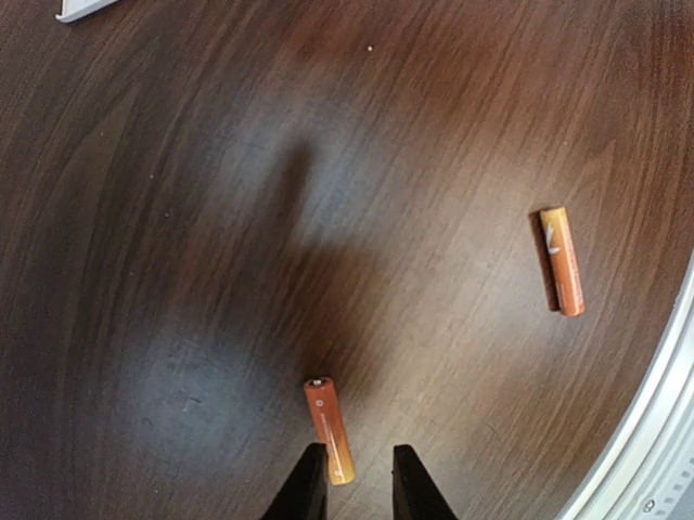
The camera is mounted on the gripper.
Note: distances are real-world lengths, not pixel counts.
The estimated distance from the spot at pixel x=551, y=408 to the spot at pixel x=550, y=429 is 11 mm.
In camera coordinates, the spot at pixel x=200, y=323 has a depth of 121 mm.
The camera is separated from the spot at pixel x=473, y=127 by 125 mm.
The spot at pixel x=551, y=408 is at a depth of 139 mm.
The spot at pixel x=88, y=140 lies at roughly 110 mm from the camera.
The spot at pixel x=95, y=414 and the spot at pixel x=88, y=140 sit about 113 mm from each other.
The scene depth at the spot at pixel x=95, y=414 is 120 mm.
